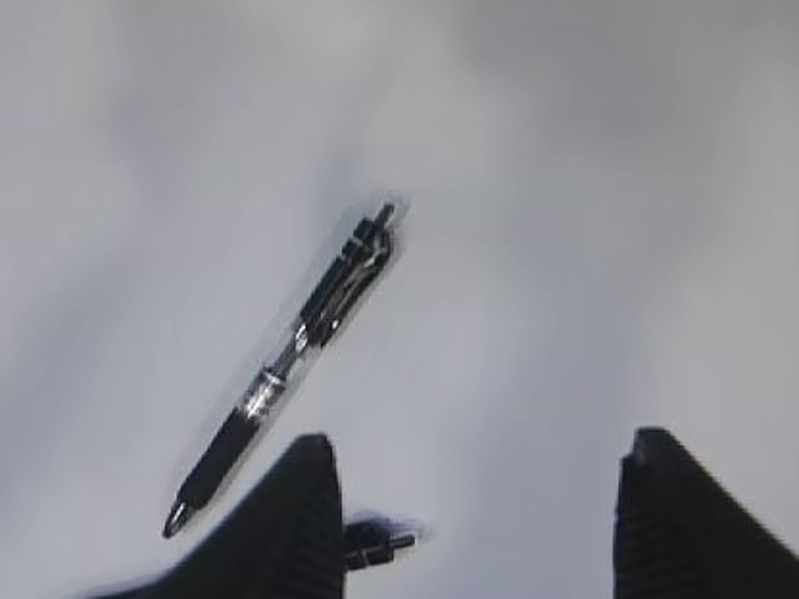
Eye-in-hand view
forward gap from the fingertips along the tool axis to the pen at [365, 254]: 20.5 centimetres
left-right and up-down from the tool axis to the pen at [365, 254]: 3.4 centimetres to the left and 6.2 centimetres down
